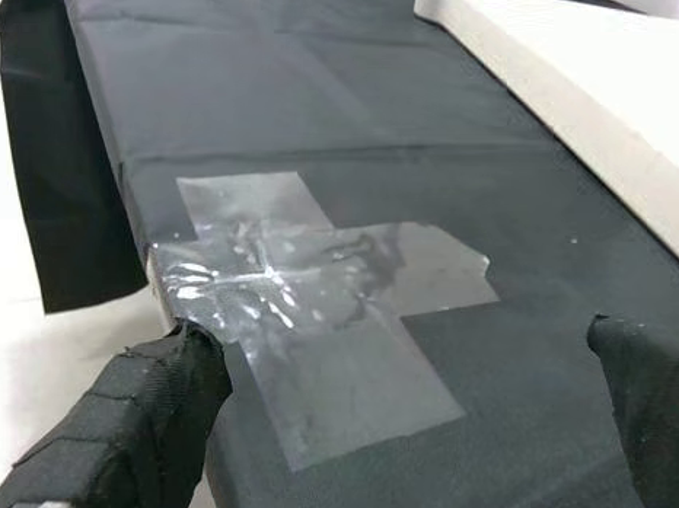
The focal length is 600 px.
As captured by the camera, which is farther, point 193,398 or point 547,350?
point 547,350

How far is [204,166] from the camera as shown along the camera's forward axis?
285 mm

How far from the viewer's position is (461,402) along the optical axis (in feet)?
0.600

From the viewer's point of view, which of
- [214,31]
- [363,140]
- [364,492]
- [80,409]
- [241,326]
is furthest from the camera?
[214,31]

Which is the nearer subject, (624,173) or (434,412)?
(434,412)

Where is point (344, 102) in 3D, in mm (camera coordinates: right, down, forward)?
(4, -93, 374)

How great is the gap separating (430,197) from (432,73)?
0.189m

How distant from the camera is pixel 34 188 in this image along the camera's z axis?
80.2 cm

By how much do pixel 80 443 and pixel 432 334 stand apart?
6.06 inches

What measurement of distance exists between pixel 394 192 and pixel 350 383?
0.423ft

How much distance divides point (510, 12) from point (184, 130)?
0.332 meters

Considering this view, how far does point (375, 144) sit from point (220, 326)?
0.168 m

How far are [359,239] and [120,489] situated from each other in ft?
0.626

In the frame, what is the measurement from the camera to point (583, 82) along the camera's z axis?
0.375 metres

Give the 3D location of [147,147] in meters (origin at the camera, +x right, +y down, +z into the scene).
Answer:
(-0.091, -0.050, 0.293)

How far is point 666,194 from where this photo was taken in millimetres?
292

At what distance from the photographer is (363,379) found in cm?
18.6

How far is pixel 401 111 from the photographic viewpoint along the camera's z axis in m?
0.375

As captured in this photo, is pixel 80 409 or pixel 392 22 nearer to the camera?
pixel 80 409

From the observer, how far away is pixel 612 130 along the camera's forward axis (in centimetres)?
33.6

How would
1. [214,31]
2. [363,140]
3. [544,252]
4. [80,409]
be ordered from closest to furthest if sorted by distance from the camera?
[80,409] < [544,252] < [363,140] < [214,31]

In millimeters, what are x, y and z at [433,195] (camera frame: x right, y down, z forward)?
(47, -28, 293)

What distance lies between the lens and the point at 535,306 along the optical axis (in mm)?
231
